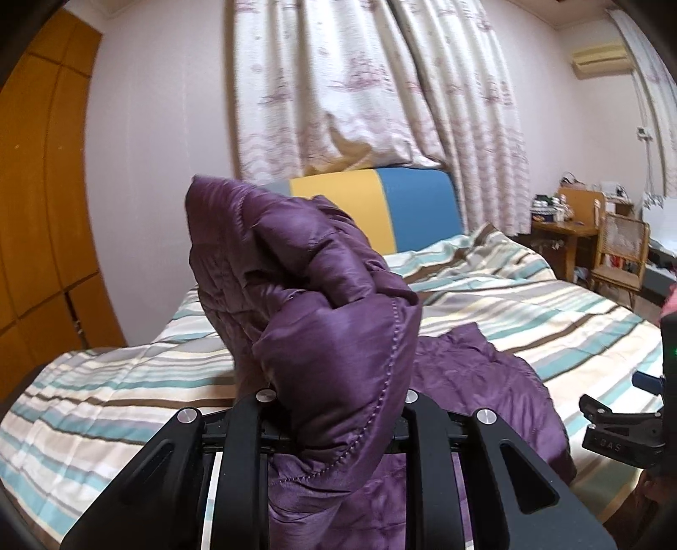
Q: What's the spatial distance between the surface at x=443, y=96 and the surface at x=261, y=106?
A: Approx. 906 mm.
Q: Which has the larger depth value, the surface at x=261, y=106 or the surface at x=389, y=350?
A: The surface at x=261, y=106.
Q: Verify: the surface at x=368, y=235 has smaller depth from the camera than the surface at x=256, y=237. (Y/N)
A: N.
Q: depth of the surface at x=443, y=96
A: Approx. 1002 mm.
